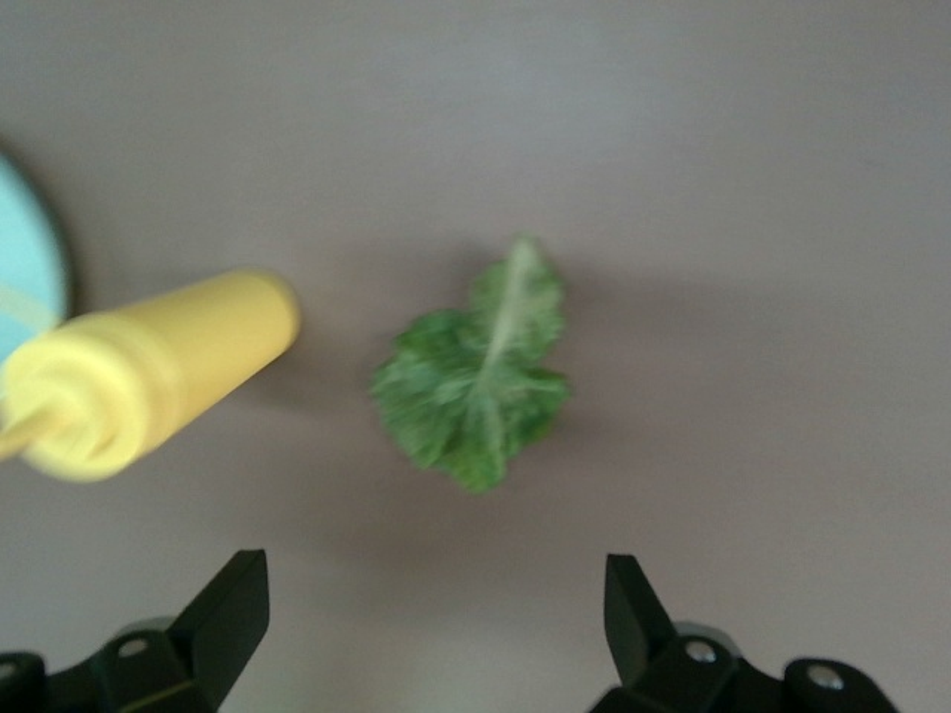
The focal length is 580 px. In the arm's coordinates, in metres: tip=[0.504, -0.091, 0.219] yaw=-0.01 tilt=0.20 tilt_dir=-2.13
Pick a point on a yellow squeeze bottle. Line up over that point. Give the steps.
Yellow squeeze bottle: at (104, 386)
Where the gripper would land: (490, 370)
Gap right in the picture: about -0.137 m
Gap up in the picture: about 0.034 m (measured in the arm's xy plane; from this camera angle, the point appears below the landing spot)
Picture right, in the arm's axes = (cos(yaw), sin(yaw)) = (cos(-0.01), sin(-0.01)) = (1.000, -0.010)
Picture up, in the arm's axes = (-sin(yaw), cos(yaw)) = (0.010, 1.000)
Move = gap right * picture right + gap up * picture up = -0.137 * (1.000, -0.010) + 0.034 * (0.010, 1.000) = (-0.137, 0.035) m
Target = tip + move = (0.504, -0.091) + (-0.137, 0.035) = (0.367, -0.056) m
Length of the move = sqrt((-0.137)^2 + 0.035^2) = 0.141 m
Lined up before the move (within 0.02 m)? 0.141 >= 0.02, so no
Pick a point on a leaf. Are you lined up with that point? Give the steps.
Leaf: at (464, 394)
Where the gripper would land: (490, 370)
Gap right in the picture: about -0.017 m
Gap up in the picture: about -0.016 m
Picture right, in the arm's axes = (cos(yaw), sin(yaw)) = (cos(-0.01), sin(-0.01)) = (1.000, -0.010)
Picture up, in the arm's axes = (-sin(yaw), cos(yaw)) = (0.010, 1.000)
Move = gap right * picture right + gap up * picture up = -0.017 * (1.000, -0.010) + (-0.016) * (0.010, 1.000) = (-0.017, -0.016) m
Target = tip + move = (0.504, -0.091) + (-0.017, -0.016) = (0.487, -0.107) m
Length of the move = sqrt((-0.017)^2 + (-0.016)^2) = 0.023 m
Lined up (within 0.02 m)? 0.023 >= 0.02, so no
